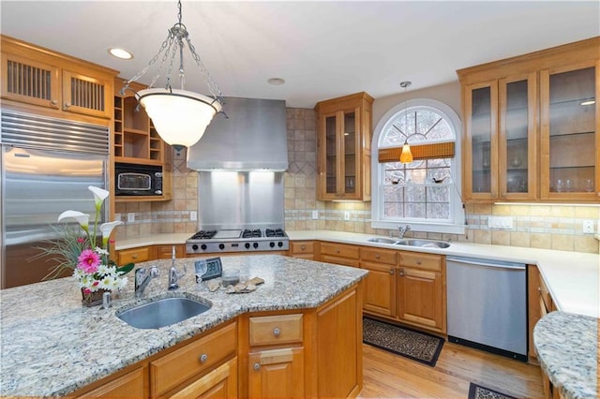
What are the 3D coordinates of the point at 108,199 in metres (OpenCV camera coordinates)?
(-1.90, 0.00, 2.72)

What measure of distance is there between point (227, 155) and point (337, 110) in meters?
1.55

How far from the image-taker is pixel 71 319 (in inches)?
45.4

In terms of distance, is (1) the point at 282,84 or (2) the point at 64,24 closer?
(2) the point at 64,24

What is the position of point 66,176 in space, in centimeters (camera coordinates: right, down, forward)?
(-210, -21, 246)

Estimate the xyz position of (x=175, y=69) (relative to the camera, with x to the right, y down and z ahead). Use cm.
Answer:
(-122, -128, 270)

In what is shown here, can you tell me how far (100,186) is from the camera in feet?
8.81

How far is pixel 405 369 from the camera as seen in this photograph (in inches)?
88.3

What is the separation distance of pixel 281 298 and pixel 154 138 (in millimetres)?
2848

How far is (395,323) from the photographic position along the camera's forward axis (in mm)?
2949

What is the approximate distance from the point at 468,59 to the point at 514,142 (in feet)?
2.86

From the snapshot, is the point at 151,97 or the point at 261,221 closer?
the point at 151,97

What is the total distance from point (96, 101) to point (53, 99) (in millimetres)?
327

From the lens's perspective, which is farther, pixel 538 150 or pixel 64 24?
pixel 538 150

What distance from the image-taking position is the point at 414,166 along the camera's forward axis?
11.1ft

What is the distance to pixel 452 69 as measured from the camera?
8.89ft

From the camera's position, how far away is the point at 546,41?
2.19m

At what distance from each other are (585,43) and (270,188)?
339 centimetres

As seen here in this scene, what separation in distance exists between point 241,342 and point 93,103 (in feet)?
8.94

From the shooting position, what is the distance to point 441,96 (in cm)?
313

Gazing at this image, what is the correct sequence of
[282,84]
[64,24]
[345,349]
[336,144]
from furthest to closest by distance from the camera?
[336,144], [282,84], [64,24], [345,349]

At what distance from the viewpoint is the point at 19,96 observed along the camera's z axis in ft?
7.37

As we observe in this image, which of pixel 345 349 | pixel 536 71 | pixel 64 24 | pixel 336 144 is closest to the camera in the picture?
pixel 345 349
